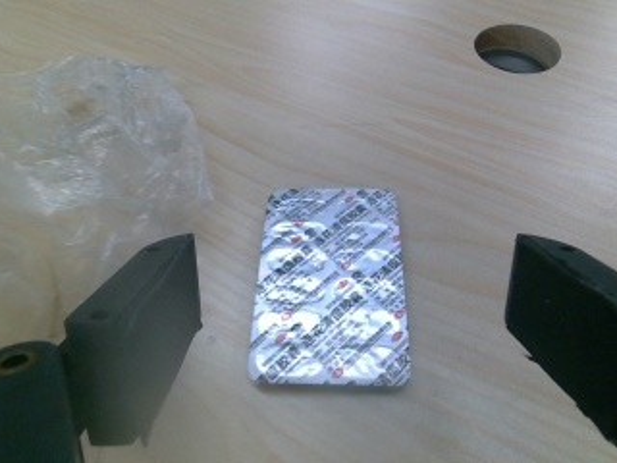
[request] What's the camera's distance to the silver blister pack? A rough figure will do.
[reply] approximately 0.16 meters
